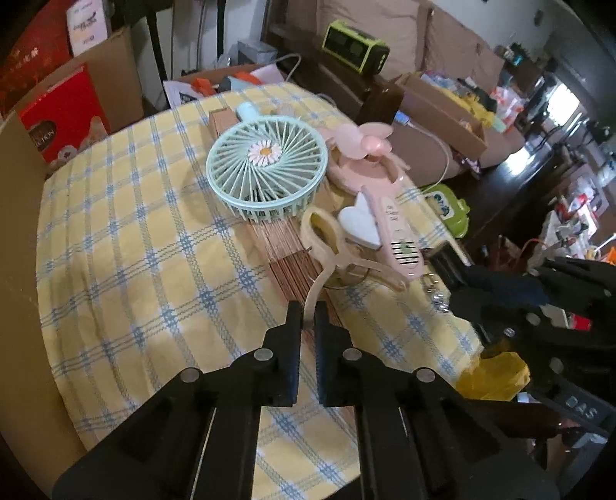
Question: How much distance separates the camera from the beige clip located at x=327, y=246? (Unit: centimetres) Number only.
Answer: 15.3

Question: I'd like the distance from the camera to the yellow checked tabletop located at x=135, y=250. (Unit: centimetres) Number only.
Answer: 14.7

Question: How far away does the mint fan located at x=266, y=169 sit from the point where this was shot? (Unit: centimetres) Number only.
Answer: 14.5

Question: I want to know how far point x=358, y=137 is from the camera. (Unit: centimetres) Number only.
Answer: 18.9

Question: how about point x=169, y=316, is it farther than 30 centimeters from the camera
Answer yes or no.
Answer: no

